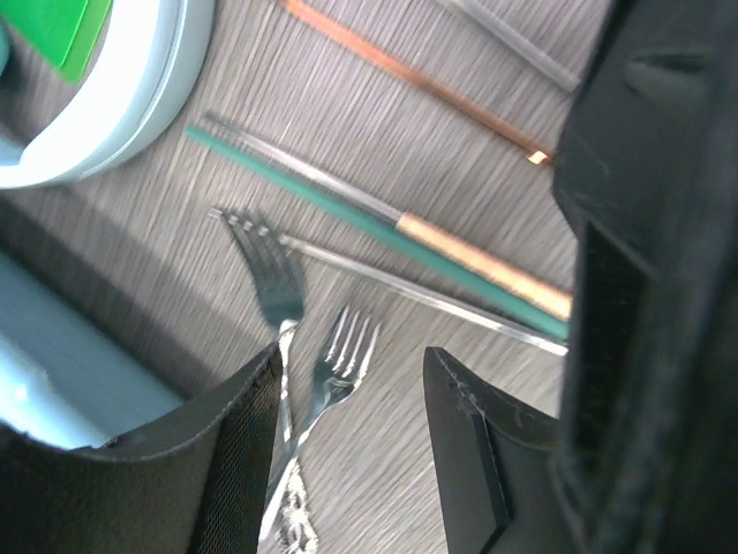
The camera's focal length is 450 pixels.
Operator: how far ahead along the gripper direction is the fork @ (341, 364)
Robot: 2.5 cm
